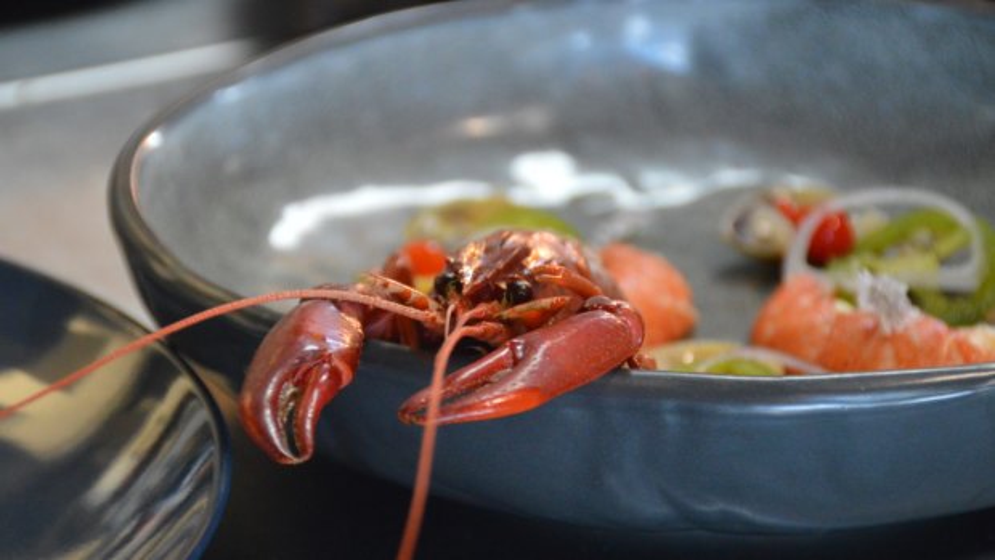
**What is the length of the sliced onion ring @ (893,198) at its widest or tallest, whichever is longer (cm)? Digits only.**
4.4

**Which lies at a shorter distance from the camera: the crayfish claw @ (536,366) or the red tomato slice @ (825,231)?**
crayfish claw

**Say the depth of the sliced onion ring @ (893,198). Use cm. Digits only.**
48.6

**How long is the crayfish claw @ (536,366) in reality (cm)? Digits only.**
4.3

